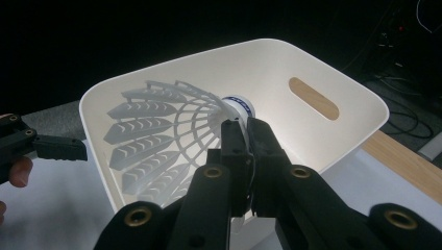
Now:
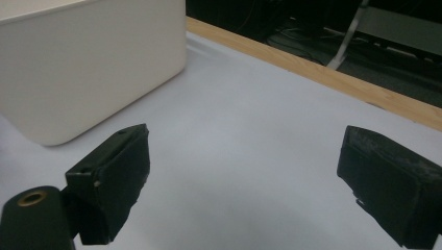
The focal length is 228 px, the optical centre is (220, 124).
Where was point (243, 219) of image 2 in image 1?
out of view
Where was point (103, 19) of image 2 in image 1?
hidden
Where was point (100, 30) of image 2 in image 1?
hidden
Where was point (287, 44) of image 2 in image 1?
[386, 95]
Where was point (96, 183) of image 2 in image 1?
on the gripper
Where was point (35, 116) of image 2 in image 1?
out of view
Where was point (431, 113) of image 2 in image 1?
out of view
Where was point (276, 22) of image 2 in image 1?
[378, 67]
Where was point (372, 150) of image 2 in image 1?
on the gripper
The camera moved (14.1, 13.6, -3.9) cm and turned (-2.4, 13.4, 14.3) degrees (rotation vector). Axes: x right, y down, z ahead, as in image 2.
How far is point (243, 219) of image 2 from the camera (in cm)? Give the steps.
Match in image 1: out of view, so can't triangulate
Depth by eye ~ 22.5 cm
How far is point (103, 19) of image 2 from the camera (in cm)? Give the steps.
Match in image 1: hidden, so can't triangulate
Depth by eye ~ 21.9 cm
